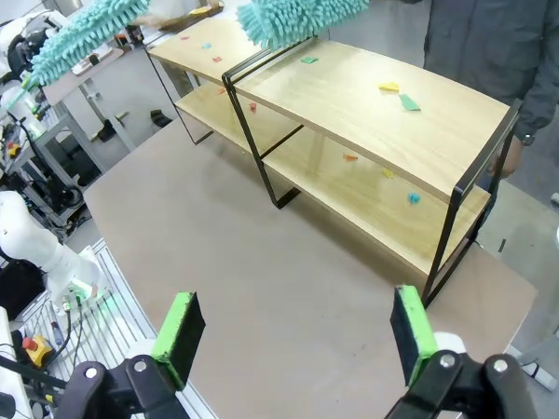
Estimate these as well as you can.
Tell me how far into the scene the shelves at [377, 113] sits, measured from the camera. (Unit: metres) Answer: I'd estimate 0.42 meters.
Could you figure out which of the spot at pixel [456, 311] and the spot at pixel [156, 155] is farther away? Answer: The spot at pixel [156, 155] is farther.
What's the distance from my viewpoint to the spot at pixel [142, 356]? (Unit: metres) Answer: I'd say 0.09 meters.
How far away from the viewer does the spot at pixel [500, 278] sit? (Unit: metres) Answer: It's roughly 0.56 meters from the lens.
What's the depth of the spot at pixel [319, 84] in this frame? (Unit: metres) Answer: Its depth is about 0.49 meters.
